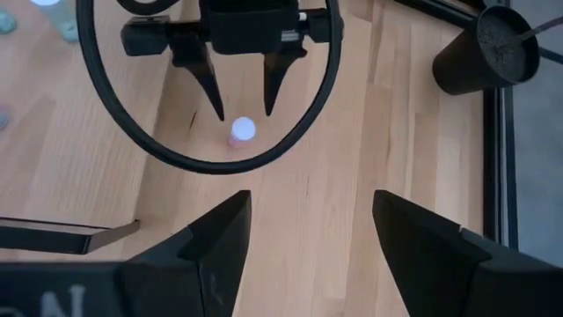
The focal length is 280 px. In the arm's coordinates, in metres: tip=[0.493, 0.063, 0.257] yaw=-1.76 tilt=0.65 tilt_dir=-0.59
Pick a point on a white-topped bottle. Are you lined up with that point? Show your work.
White-topped bottle: pixel (243, 130)
Spot straight below the gripper: (231, 217)
Error right in the picture ≈ 0.002 m
Error up in the picture ≈ 0.093 m
Picture right, in the arm's axes = (cos(yaw), sin(yaw)) = (cos(-1.76), sin(-1.76)) = (-0.188, -0.982)
Picture up, in the arm's axes = (-sin(yaw), cos(yaw)) = (0.982, -0.188)
Move = error right × picture right + error up × picture up = 0.002 × (-0.188, -0.982) + 0.093 × (0.982, -0.188) = (0.091, -0.019) m
Target = tip + move = (0.493, 0.063) + (0.091, -0.019) = (0.584, 0.044) m
Distance to move = √(0.091² + (-0.019)²) = 0.093 m
Lined up (within 0.02 m)? 0.093 ≥ 0.02, so no
